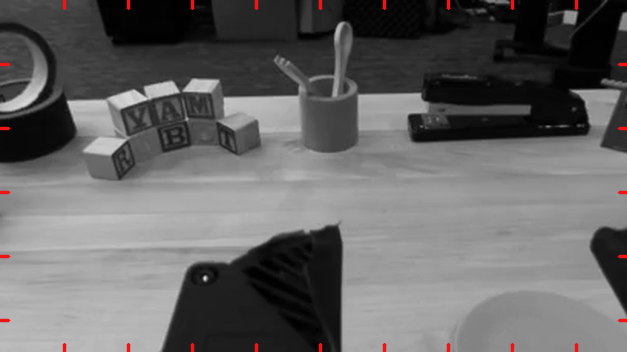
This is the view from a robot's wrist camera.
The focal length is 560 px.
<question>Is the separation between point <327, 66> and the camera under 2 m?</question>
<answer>nope</answer>
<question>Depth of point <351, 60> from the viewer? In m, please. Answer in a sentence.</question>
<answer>I'd say 2.96 m.</answer>
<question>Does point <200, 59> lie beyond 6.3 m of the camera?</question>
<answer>nope</answer>
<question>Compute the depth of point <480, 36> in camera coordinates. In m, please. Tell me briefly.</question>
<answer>3.18 m from the camera.</answer>
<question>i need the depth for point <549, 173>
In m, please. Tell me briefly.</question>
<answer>About 0.51 m from the camera.</answer>
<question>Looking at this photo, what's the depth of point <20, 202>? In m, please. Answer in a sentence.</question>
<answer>The depth is 0.51 m.</answer>
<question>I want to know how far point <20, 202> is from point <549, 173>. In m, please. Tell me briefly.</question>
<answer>Just about 0.48 m.</answer>
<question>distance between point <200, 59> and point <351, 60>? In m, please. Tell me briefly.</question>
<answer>Somewhere around 0.82 m.</answer>
